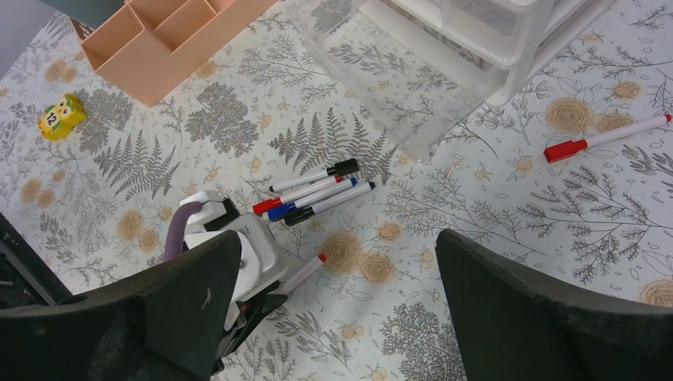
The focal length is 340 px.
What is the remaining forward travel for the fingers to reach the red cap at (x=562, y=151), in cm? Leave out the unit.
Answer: 15.3
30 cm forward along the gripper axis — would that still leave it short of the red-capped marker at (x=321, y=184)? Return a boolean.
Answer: False
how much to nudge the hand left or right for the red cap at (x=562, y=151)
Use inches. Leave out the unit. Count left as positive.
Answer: -8.2
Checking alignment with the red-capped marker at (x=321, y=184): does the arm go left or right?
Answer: left
